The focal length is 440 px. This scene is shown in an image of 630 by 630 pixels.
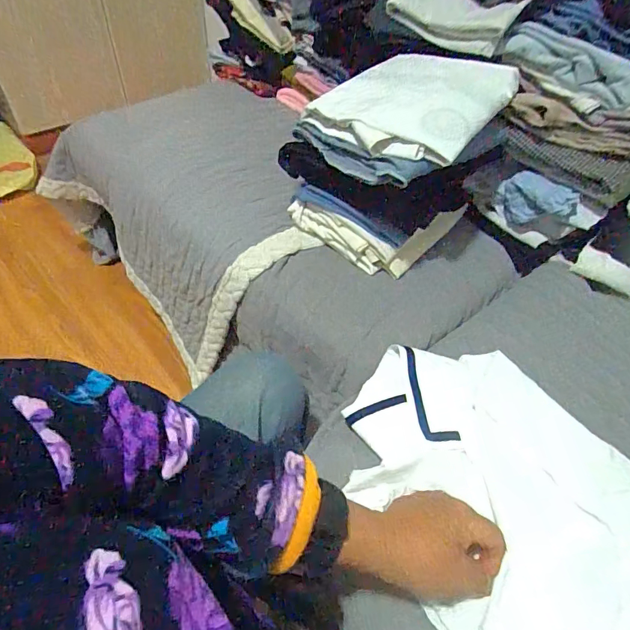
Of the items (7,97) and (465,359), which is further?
(7,97)

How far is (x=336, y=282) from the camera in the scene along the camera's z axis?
2.000 feet

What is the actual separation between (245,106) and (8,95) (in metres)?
1.07

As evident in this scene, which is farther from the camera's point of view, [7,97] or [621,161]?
[7,97]

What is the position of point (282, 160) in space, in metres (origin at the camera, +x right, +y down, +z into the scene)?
(-0.049, -0.234, 0.659)

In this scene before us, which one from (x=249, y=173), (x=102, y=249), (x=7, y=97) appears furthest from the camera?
(x=7, y=97)

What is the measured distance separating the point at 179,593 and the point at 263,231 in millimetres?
537

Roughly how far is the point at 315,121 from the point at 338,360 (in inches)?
12.91

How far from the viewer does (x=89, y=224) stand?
115.7 cm

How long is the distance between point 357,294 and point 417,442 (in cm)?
23.1

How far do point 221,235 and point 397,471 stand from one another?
0.44 metres

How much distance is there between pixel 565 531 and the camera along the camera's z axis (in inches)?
14.95

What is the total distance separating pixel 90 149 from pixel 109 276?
0.36 meters

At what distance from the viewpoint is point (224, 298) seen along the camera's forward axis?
0.67 meters

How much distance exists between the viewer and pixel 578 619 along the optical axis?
1.096ft

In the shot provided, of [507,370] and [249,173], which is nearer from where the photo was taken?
[507,370]

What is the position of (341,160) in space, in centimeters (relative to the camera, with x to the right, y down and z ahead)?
(3.5, -20.5, 57.9)

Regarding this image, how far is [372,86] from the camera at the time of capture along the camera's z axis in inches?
23.88

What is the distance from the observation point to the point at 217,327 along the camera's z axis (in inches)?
28.18

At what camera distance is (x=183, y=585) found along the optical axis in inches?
8.30

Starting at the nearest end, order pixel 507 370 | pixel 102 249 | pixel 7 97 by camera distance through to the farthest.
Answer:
pixel 507 370 → pixel 102 249 → pixel 7 97

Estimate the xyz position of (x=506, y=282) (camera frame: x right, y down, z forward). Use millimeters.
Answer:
(293, -50, 667)

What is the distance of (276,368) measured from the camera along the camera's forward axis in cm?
45.5
